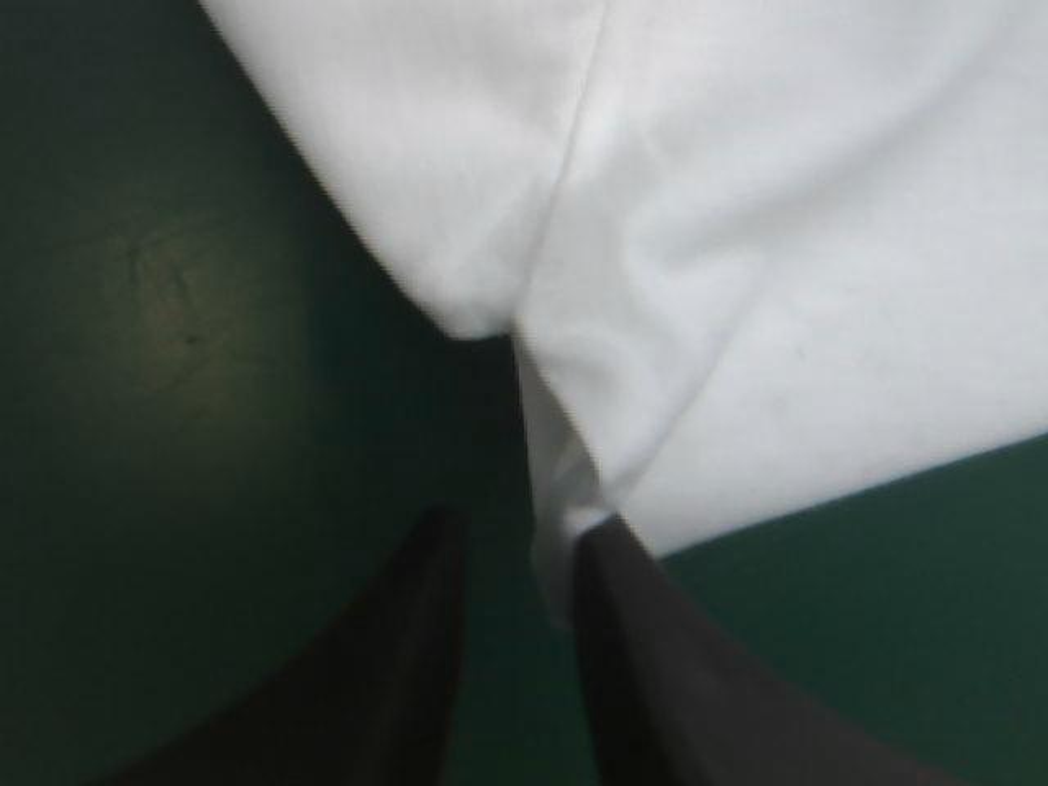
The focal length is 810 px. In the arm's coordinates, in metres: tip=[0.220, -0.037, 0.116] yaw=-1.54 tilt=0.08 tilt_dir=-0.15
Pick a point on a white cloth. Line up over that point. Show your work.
White cloth: at (747, 225)
Where the gripper would land: (521, 459)
Offset right in the image: about 0.037 m
Offset up in the image: about 0.046 m
Image right, in the arm's axes = (cos(yaw), sin(yaw)) = (cos(-1.54), sin(-1.54)) = (0.031, -1.000)
Image up, in the arm's axes = (-sin(yaw), cos(yaw)) = (1.000, 0.031)
Move = offset right * image right + offset up * image up = 0.037 * (0.031, -1.000) + 0.046 * (1.000, 0.031) = (0.047, -0.036) m
Target = tip + move = (0.220, -0.037) + (0.047, -0.036) = (0.267, -0.073) m
Distance to move = sqrt(0.047^2 + (-0.036)^2) = 0.059 m
Already lined up (within 0.02 m)? 0.059 >= 0.02, so no
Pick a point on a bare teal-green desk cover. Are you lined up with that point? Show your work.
Bare teal-green desk cover: at (234, 416)
Where the gripper would land: (521, 459)
Offset right in the image: about -0.055 m
Offset up in the image: about 0.010 m
Image right, in the arm's axes = (cos(yaw), sin(yaw)) = (cos(-1.54), sin(-1.54)) = (0.031, -1.000)
Image up, in the arm's axes = (-sin(yaw), cos(yaw)) = (1.000, 0.031)
Move = offset right * image right + offset up * image up = -0.055 * (0.031, -1.000) + 0.010 * (1.000, 0.031) = (0.008, 0.055) m
Target = tip + move = (0.220, -0.037) + (0.008, 0.055) = (0.228, 0.018) m
Distance to move = sqrt(0.008^2 + 0.055^2) = 0.056 m
Lined up (within 0.02 m)? 0.056 >= 0.02, so no
